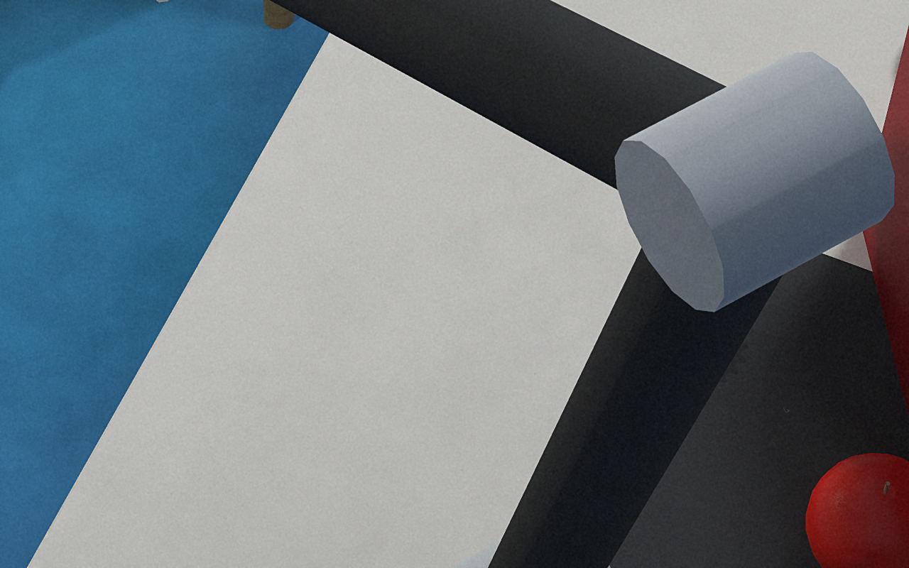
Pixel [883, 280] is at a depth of 188 centimetres.
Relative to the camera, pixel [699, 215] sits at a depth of 112 centimetres.
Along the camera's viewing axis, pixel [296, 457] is 183 centimetres out.
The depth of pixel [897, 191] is 182 centimetres.
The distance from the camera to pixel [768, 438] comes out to 184 centimetres.
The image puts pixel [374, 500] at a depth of 182 centimetres.
